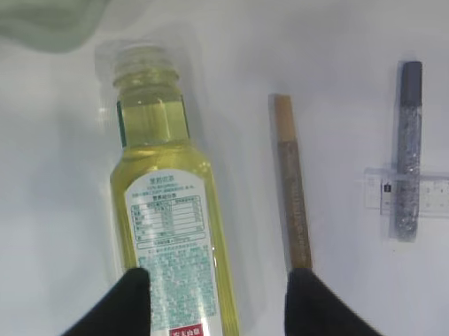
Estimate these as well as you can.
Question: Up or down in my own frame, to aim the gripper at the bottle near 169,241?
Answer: Down.

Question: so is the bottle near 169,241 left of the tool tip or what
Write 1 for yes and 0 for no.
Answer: 1

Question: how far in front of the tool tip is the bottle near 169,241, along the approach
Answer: 10.2 cm.

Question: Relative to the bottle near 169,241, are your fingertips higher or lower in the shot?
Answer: Lower.

